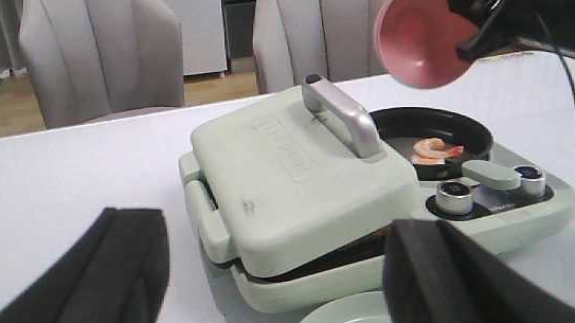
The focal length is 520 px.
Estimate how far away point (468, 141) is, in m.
0.626
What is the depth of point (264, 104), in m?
0.607
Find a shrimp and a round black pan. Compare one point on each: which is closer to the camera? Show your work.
Shrimp: pixel (432, 146), depth ≈ 59.6 cm
Round black pan: pixel (401, 125), depth ≈ 68.2 cm
Compare the depths: 59.6 < 68.2
Closer: shrimp
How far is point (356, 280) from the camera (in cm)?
44.0
